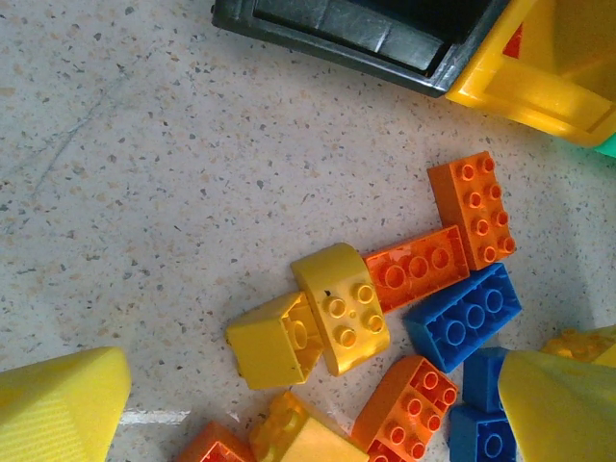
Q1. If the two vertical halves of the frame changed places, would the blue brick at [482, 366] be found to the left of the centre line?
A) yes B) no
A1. A) yes

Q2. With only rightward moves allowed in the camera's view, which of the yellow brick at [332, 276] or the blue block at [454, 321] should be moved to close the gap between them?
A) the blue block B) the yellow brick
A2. B) the yellow brick

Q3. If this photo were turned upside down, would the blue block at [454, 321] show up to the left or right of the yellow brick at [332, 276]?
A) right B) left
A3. B) left

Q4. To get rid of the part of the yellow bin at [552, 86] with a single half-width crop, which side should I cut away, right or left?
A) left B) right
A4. B) right

